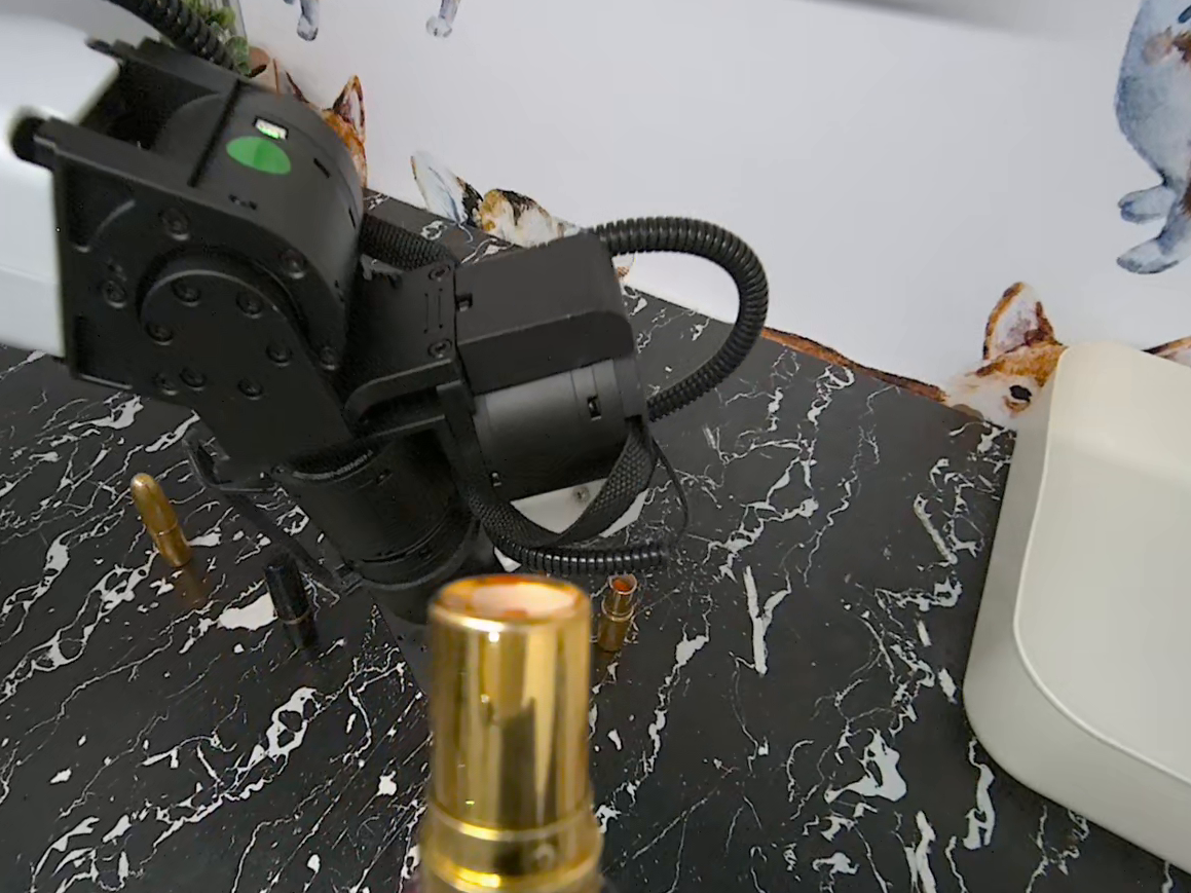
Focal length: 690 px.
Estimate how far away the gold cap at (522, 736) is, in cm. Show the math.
Real size ≈ 1.6 cm
Edge pixels: (432, 736), (588, 736)
Size in the image = 588 - 432 = 156 px
Depth = focal length · real size / size in the image = 690 · 1.6 / 156 = 7.1 cm
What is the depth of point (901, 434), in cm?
57.7
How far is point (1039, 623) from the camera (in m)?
0.460
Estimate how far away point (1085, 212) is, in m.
0.501
